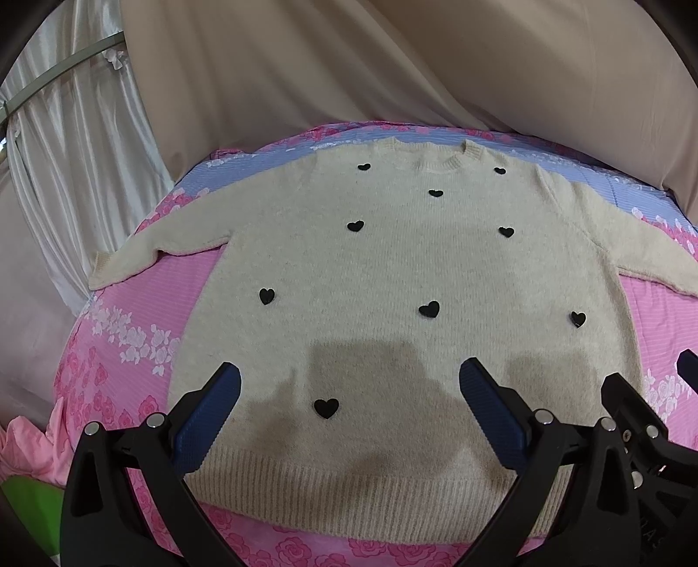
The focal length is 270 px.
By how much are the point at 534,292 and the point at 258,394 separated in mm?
278

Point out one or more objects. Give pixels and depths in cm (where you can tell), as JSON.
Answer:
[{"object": "pink floral bed sheet", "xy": [122, 332], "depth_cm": 28.9}, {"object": "white satin curtain", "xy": [66, 131]}, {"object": "bunched pink cloth", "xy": [26, 441]}, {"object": "beige drape", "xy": [393, 66], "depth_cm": 36.8}, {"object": "cream knit sweater", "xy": [393, 262], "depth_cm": 27.0}, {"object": "ribbed hem", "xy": [349, 493], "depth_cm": 15.2}]

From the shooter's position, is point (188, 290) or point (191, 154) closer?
point (188, 290)

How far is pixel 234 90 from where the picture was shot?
441 mm

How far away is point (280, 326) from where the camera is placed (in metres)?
0.24

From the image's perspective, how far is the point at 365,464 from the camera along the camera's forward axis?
0.541ft

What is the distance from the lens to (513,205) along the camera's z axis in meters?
0.29

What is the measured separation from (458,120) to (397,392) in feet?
1.78

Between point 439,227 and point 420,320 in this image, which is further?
point 439,227

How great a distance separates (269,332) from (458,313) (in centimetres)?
17.4

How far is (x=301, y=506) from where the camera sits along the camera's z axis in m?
0.15

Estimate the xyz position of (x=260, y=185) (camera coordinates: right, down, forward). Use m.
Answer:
(-0.137, -0.161, 0.400)

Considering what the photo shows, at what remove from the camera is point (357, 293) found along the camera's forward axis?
0.25 m

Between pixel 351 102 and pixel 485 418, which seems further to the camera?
pixel 351 102

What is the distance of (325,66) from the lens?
0.41 m

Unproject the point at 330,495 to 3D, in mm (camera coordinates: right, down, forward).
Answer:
(-11, 156, 154)

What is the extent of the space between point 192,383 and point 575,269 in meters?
0.42

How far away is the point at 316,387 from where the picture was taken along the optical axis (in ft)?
0.68
